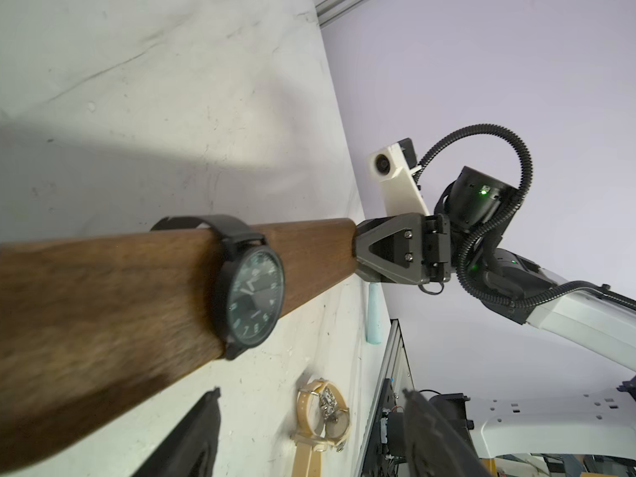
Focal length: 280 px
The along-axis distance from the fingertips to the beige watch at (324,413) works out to 6 inches.
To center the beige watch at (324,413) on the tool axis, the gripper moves 0 inches right and 9 inches down.
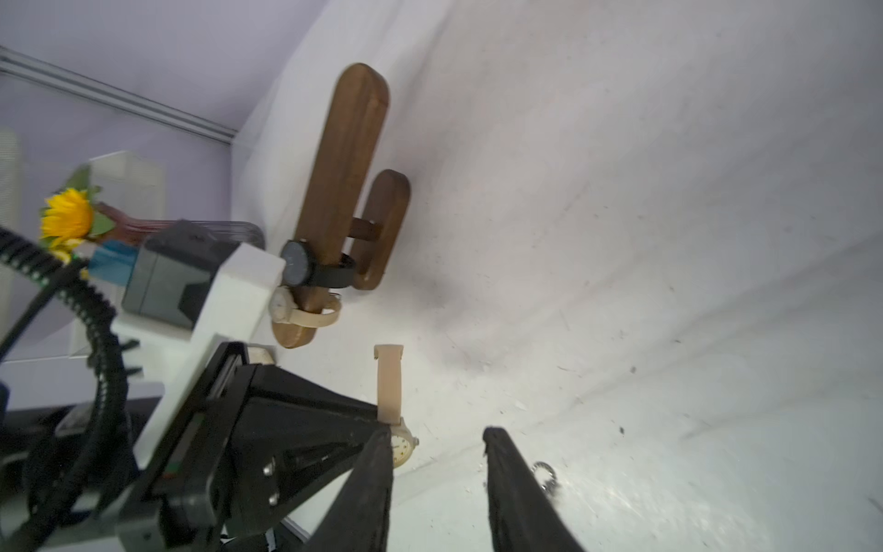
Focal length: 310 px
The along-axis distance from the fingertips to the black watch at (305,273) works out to 7 inches.
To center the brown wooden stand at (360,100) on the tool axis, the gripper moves 3 inches left and 4 inches up.
